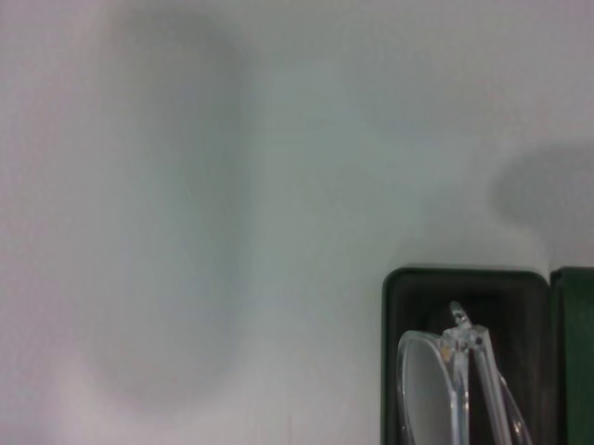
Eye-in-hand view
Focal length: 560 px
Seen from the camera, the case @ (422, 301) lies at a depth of 23.1 centimeters.
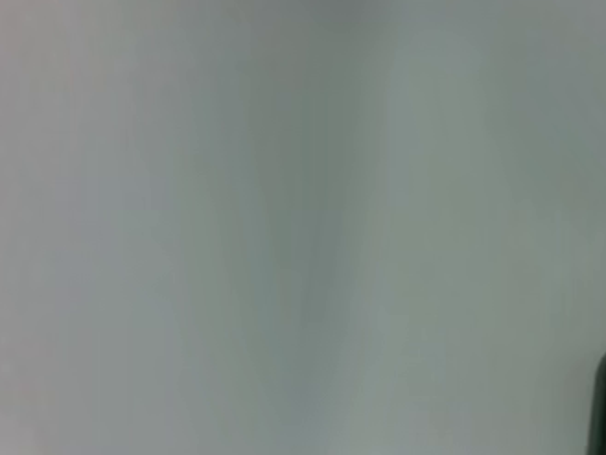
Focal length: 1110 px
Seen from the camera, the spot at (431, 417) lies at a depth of 25.3 centimeters.
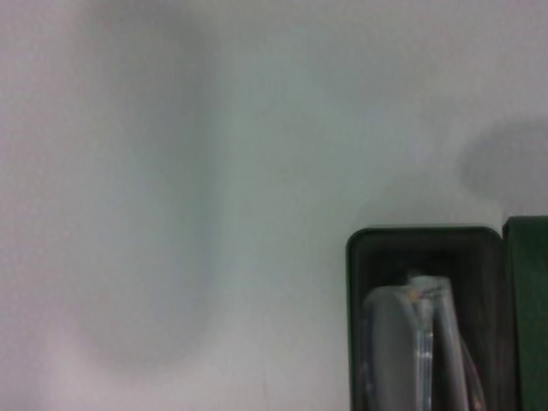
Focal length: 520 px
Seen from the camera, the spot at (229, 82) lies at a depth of 25.0 centimeters.
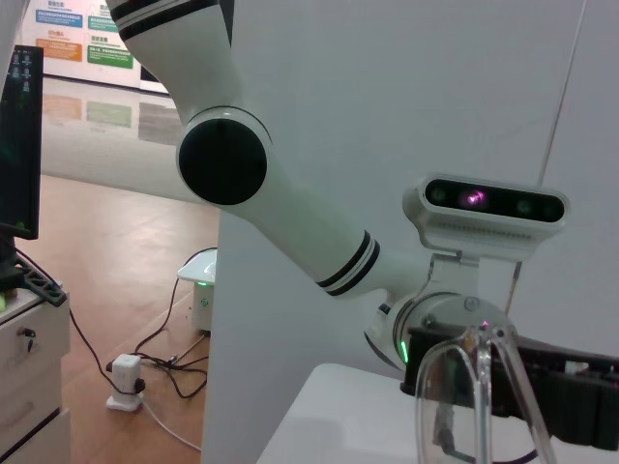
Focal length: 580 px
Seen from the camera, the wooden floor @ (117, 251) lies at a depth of 259.3 centimeters.
